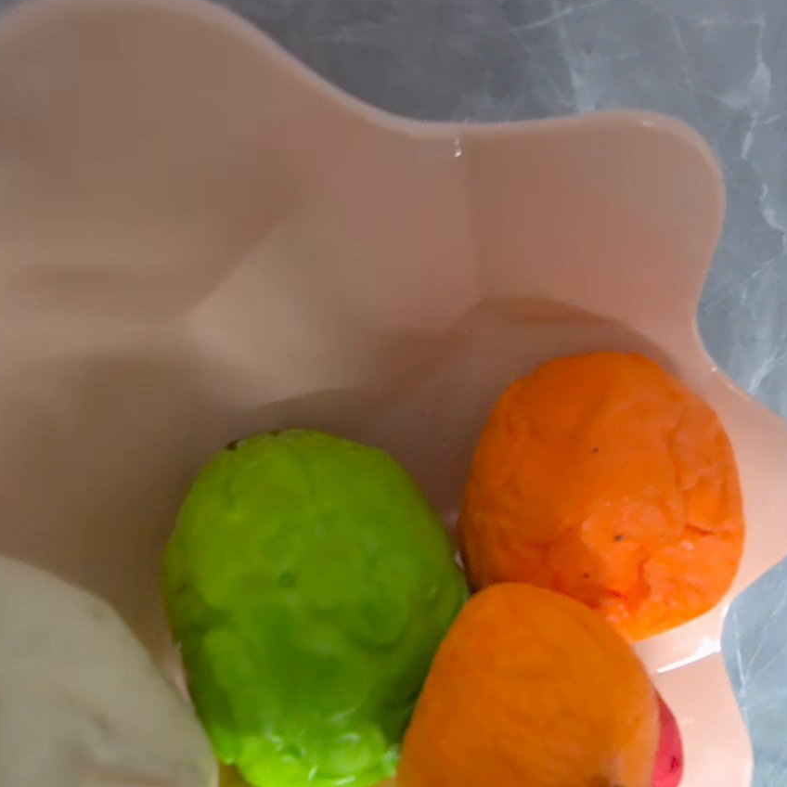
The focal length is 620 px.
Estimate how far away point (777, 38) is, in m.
0.202
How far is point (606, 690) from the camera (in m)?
0.102
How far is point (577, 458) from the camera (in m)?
0.124
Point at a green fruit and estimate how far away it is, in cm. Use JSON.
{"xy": [316, 585], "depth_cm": 11.2}
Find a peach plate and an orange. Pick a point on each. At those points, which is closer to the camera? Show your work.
Peach plate: pixel (174, 252), depth ≈ 9.9 cm
Orange: pixel (600, 508), depth ≈ 12.3 cm
Compare the depths: 9.9 < 12.3
Answer: peach plate
